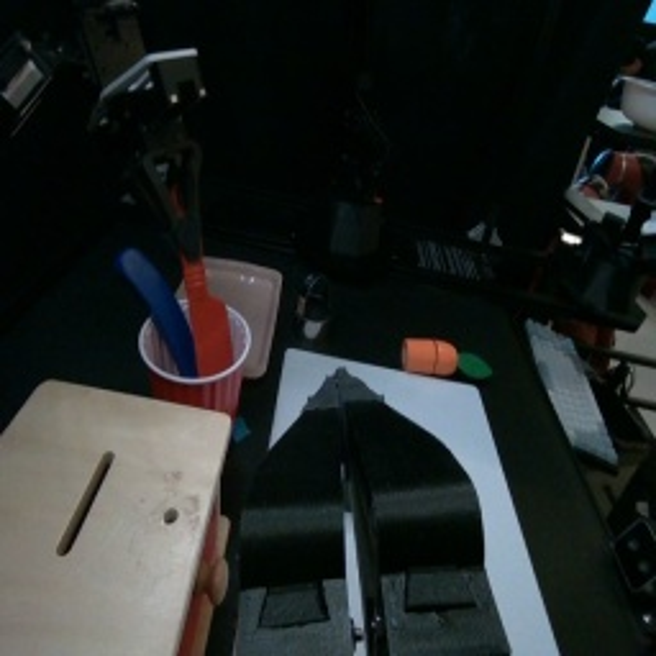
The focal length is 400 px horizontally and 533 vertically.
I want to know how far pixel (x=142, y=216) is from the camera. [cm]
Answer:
Close to 73.7 cm.
